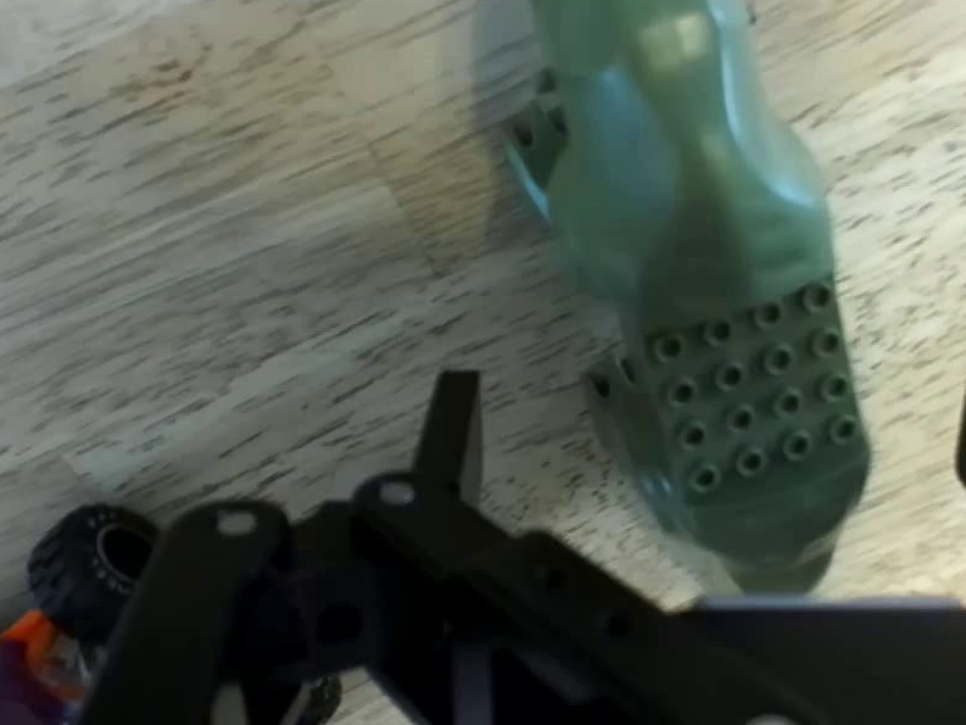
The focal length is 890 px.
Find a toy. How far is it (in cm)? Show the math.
Pixel: (662, 166)
Edge pixels: (567, 260), (819, 178)
Size in pixels = √((819 − 567)² + (260 − 178)²) = 265 px
Real size ≈ 4.0 cm
Depth = focal length × real size / size in pixels = 890 × 4.0 / 265 = 13.4 cm
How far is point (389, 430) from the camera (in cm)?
18.6
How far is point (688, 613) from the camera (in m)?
0.097
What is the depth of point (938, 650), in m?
0.090
